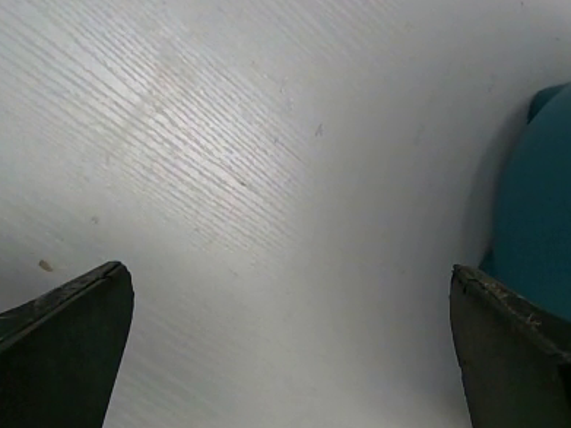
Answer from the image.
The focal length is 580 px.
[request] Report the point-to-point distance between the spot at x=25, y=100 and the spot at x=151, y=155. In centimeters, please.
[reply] About 5.9 centimetres.
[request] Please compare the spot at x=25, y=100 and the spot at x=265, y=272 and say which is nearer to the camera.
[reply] The spot at x=25, y=100.
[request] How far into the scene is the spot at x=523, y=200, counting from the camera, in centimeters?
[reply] About 31.2 centimetres.
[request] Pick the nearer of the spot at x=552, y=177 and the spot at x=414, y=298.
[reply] The spot at x=552, y=177.
